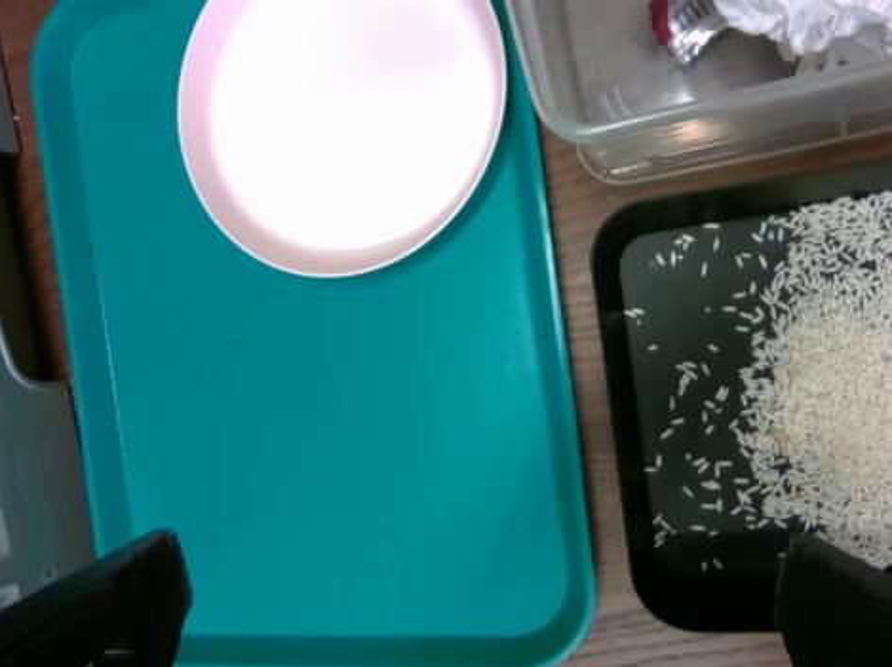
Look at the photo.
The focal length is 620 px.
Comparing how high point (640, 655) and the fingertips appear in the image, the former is lower.
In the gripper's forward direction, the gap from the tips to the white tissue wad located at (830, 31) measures 18 centimeters.
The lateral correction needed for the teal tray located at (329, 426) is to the left.
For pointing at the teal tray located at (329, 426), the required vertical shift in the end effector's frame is down.
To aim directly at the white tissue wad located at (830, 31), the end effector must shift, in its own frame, up.
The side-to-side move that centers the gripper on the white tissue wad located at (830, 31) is 13 centimeters to the right.
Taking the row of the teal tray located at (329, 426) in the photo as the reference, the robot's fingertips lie below it.
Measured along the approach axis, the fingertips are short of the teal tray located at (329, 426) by 22 centimeters.
